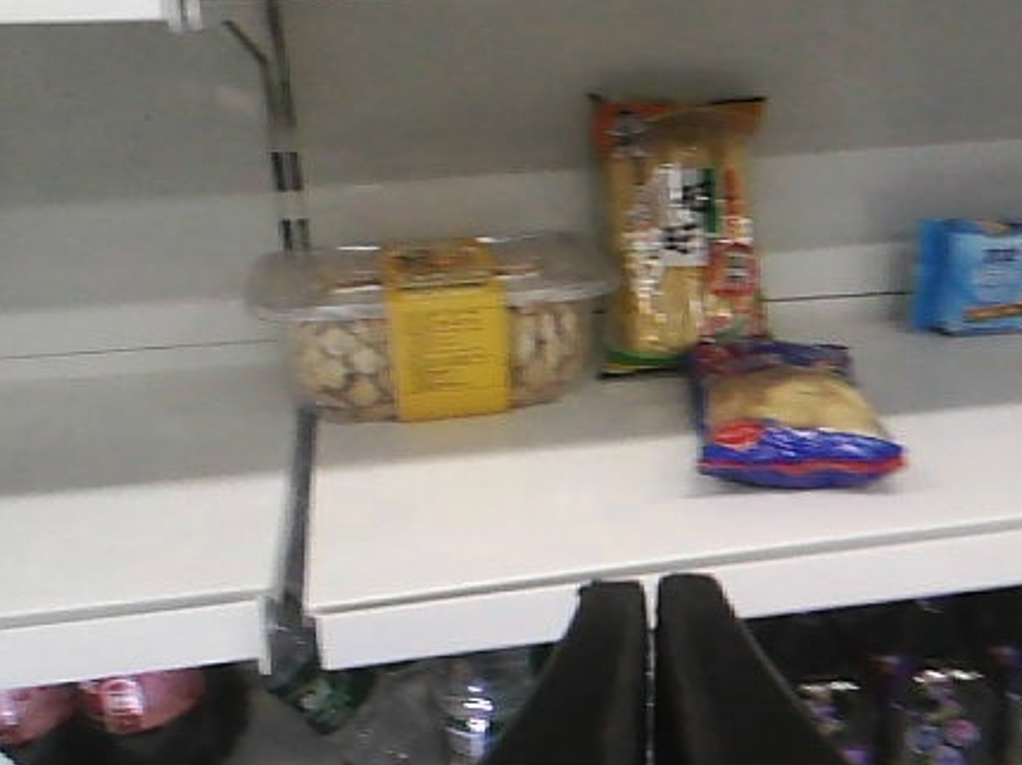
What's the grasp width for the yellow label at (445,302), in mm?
70 mm.
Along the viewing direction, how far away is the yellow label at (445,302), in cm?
71.7 cm.
